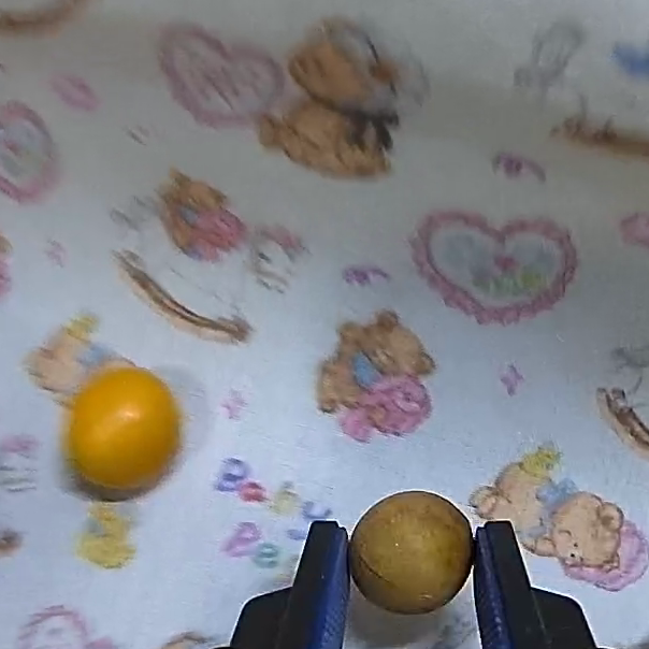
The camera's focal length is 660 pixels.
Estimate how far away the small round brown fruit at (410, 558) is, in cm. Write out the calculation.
Physical size ≈ 2.2 cm
Endpoints: (410, 491), (410, 614)
Apparent size = 614 - 491 = 123 px
Depth = focal length × physical size / apparent size = 660 × 2.2 / 123 = 11.8 cm
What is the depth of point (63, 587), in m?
0.132
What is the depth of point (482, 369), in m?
0.152
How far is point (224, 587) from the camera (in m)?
0.139
